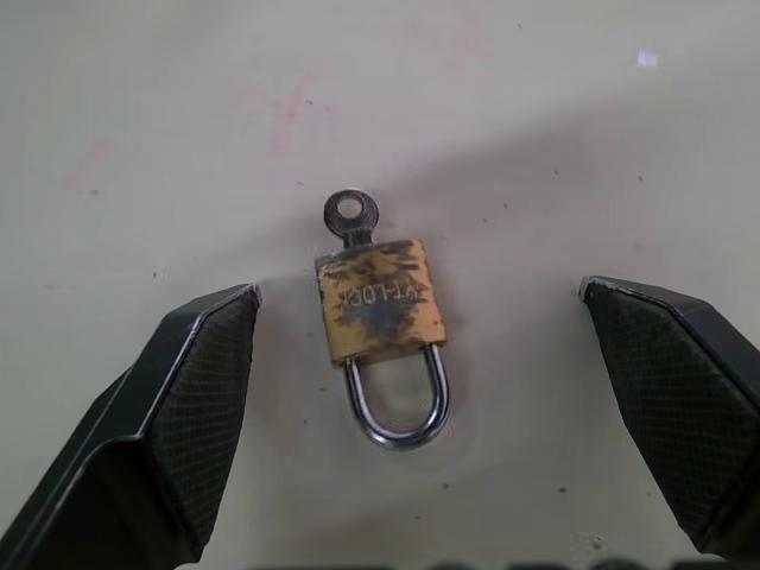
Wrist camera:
The length of the tiny padlock at 381,314 is what?
Answer:
approx. 6 cm
Exceeds 5 cm in width: the tiny padlock at 381,314? Return a boolean.
Answer:
false
